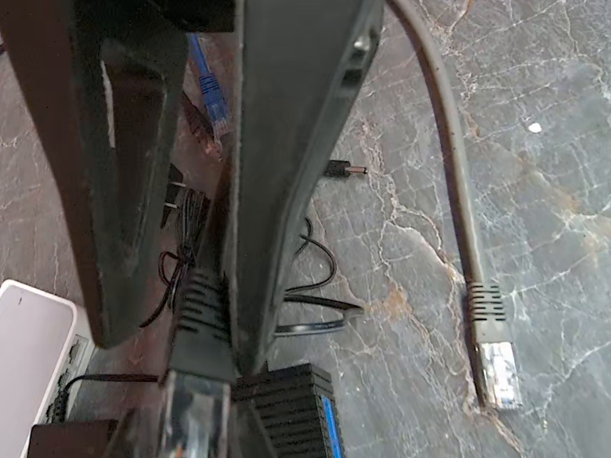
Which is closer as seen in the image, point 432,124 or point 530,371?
point 530,371

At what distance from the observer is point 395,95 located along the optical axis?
29.7 cm

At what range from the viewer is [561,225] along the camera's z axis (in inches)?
9.90

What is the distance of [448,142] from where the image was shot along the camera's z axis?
0.915 ft

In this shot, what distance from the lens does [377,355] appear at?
0.254 meters

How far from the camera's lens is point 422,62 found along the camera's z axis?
29.8 centimetres

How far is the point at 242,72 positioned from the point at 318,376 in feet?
0.577

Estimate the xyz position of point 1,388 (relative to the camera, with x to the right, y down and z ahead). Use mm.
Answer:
(-168, 83, 281)

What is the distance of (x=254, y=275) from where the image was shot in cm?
9.8

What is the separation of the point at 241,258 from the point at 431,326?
170mm

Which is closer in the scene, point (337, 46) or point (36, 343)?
point (337, 46)

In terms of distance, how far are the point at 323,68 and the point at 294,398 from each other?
0.170 meters

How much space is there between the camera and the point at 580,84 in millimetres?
270

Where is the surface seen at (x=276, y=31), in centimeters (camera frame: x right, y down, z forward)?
(-0.4, -2.9, 8.0)

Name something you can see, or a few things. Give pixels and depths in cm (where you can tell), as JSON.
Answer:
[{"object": "switch", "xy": [306, 448], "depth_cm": 22.2}, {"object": "grey cable", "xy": [489, 366]}, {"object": "plug", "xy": [188, 448], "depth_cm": 9.3}]

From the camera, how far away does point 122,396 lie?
0.929 ft

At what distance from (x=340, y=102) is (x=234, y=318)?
4.3 cm

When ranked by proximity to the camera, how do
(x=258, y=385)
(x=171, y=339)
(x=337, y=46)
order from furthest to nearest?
(x=258, y=385), (x=171, y=339), (x=337, y=46)
